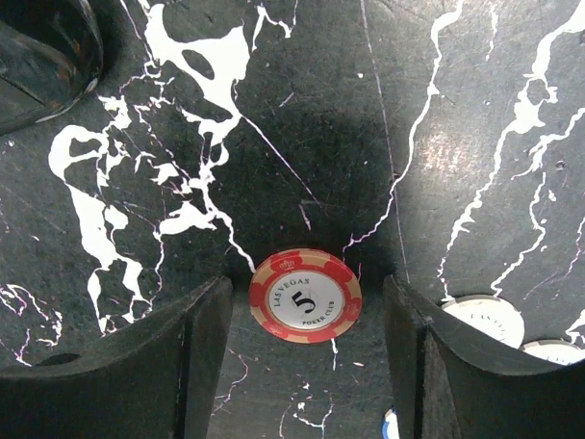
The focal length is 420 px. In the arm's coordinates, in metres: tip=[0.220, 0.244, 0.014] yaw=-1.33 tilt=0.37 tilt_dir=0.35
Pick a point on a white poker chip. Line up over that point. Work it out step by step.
White poker chip: pixel (486, 312)
Where the gripper would land: (304, 284)
Gap right in the picture ≈ 0.067 m
Gap up in the picture ≈ -0.011 m
Picture right, in the arm's axes = (cos(yaw), sin(yaw)) = (cos(-1.33), sin(-1.33)) = (0.238, -0.971)
Picture up, in the arm's axes = (-sin(yaw), cos(yaw)) = (0.971, 0.238)
Move = gap right * picture right + gap up * picture up = 0.067 * (0.238, -0.971) + (-0.011) * (0.971, 0.238) = (0.005, -0.068) m
New position = tip + move = (0.220, 0.244) + (0.005, -0.068) = (0.225, 0.176) m
Length of the move = sqrt(0.005^2 + (-0.068)^2) = 0.068 m
Lined up to begin with (within 0.02 m)? 0.068 >= 0.02, so no
